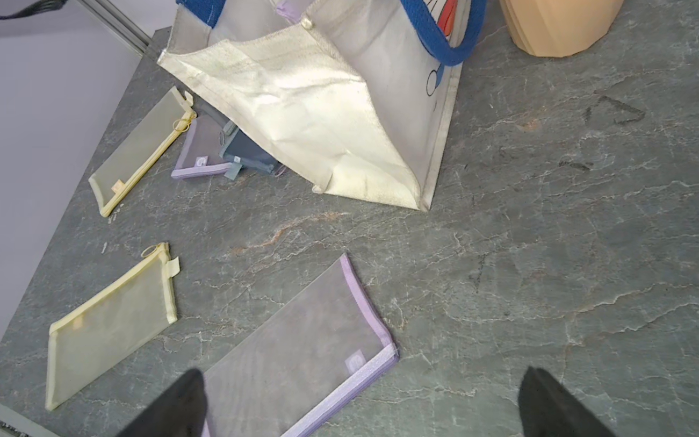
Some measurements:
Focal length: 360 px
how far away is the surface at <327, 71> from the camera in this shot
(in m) 0.246m
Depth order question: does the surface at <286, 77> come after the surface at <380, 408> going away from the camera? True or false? false
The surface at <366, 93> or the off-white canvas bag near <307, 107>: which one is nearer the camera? the surface at <366, 93>
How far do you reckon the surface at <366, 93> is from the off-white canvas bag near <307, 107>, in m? 0.074m
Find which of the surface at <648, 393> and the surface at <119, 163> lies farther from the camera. the surface at <119, 163>
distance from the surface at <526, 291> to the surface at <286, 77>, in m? 0.265m
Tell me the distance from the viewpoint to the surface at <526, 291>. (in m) 0.322m
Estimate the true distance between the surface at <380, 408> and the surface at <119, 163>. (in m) 0.603m
